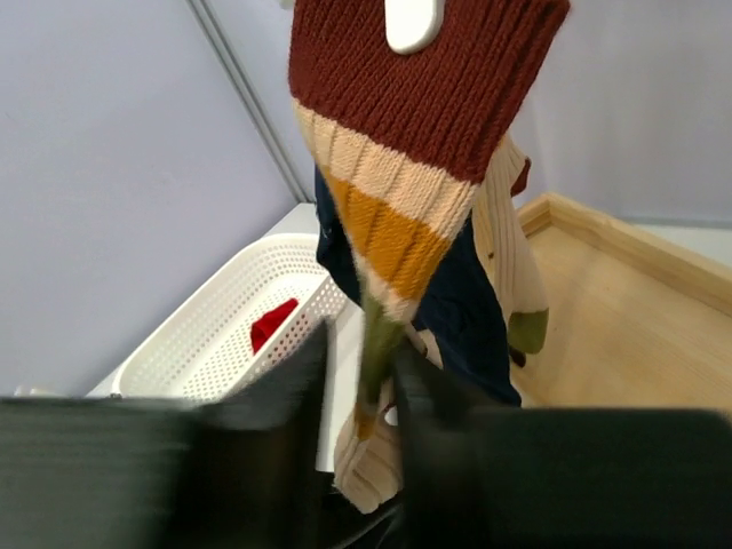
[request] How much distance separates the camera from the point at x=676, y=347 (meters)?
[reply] Roughly 0.430 meters.
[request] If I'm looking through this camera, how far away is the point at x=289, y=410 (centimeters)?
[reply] Its depth is about 7.4 centimeters.
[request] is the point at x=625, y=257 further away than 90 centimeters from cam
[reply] no
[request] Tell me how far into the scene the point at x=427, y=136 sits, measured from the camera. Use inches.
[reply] Around 3.5 inches.
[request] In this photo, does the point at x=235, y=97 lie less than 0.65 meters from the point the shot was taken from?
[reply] no
